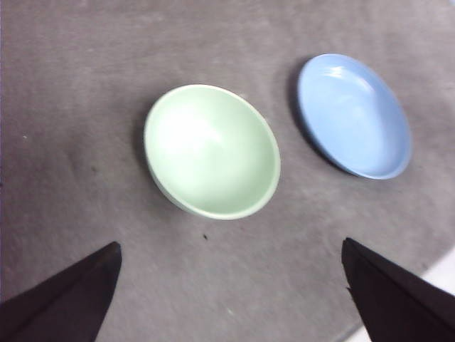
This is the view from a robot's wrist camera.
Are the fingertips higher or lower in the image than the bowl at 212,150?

lower

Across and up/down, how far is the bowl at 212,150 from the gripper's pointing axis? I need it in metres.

left: 0.023 metres; down: 0.032 metres

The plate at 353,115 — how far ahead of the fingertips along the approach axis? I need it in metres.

~0.393 metres

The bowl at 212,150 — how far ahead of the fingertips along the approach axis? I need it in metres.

~0.236 metres

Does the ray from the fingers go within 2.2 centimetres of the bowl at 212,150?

no

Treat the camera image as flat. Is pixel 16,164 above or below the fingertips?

above

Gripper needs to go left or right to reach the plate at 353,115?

right

